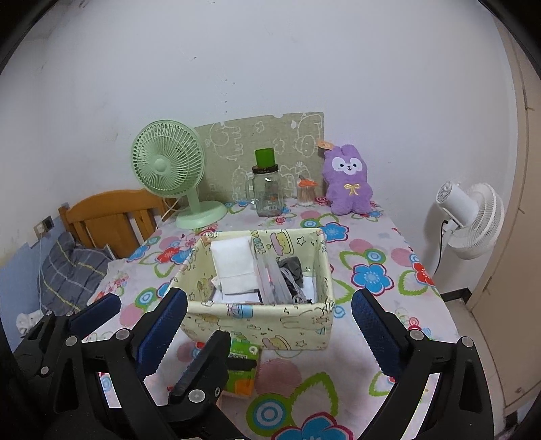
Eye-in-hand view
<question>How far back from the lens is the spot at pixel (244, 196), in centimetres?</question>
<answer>71.4 centimetres</answer>
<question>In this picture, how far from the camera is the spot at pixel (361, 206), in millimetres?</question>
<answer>526 millimetres</answer>
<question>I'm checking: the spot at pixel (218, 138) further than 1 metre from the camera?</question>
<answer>no</answer>
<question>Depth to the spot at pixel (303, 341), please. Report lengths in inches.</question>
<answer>8.7 inches</answer>
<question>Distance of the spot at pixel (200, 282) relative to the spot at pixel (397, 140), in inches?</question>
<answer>27.5 inches</answer>
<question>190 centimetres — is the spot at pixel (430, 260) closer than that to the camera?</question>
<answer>yes</answer>
